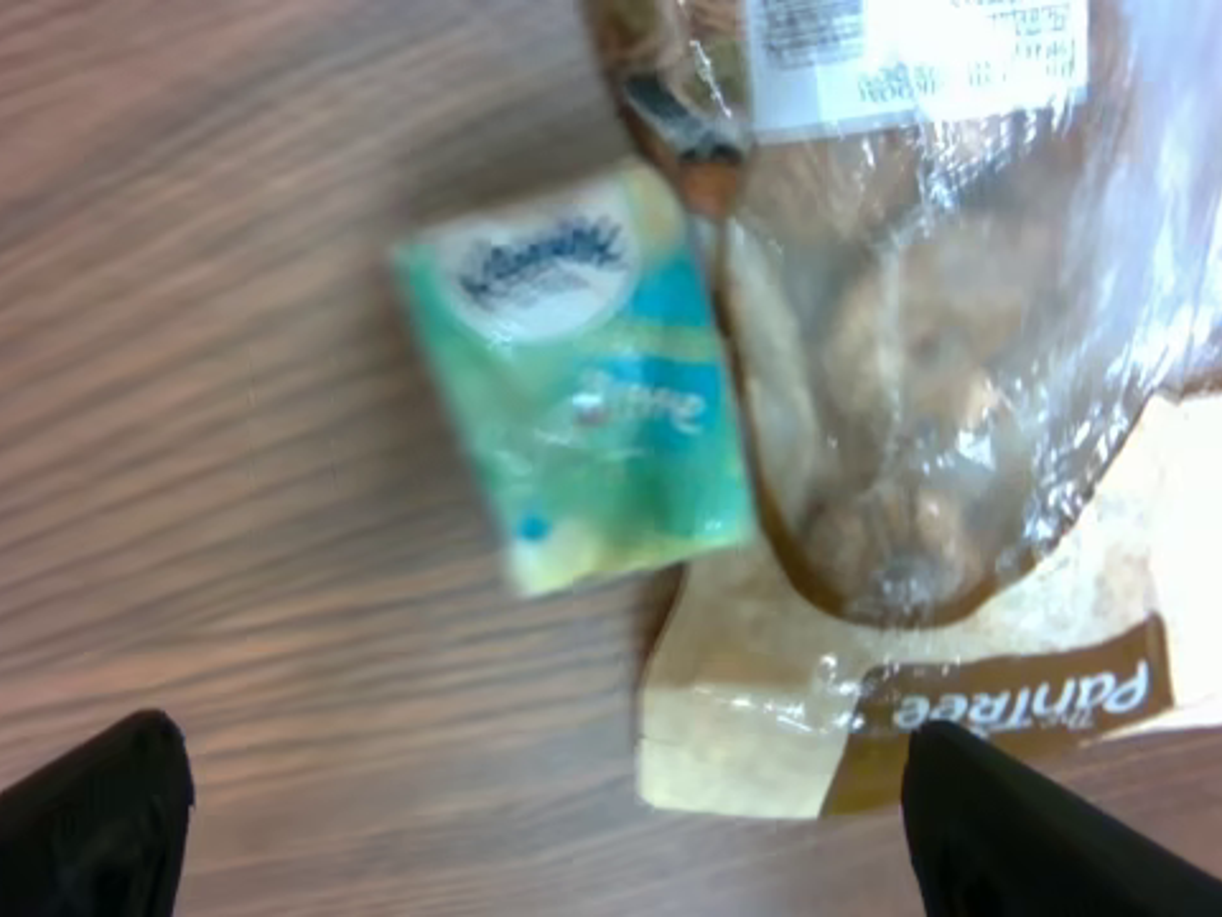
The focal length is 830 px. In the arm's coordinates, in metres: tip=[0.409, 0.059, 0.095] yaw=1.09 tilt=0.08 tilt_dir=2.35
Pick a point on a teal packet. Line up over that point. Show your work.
Teal packet: pixel (553, 281)
Spot straight below the gripper: (558, 506)
Gap right in the picture ≈ -0.001 m
Gap up in the picture ≈ 0.045 m
Picture right, in the arm's axes = (cos(yaw), sin(yaw)) = (cos(1.09), sin(1.09)) = (0.462, 0.887)
Picture up, in the arm's axes = (-sin(yaw), cos(yaw)) = (-0.887, 0.462)
Move = gap right × picture right + gap up × picture up = -0.001 × (0.462, 0.887) + 0.045 × (-0.887, 0.462) = (-0.040, 0.020) m
Target = tip + move = (0.409, 0.059) + (-0.040, 0.020) = (0.369, 0.079) m
Distance to move = √((-0.040)² + 0.020²) = 0.045 m
Lined up before moving (within 0.02 m)? 0.045 ≥ 0.02, so no
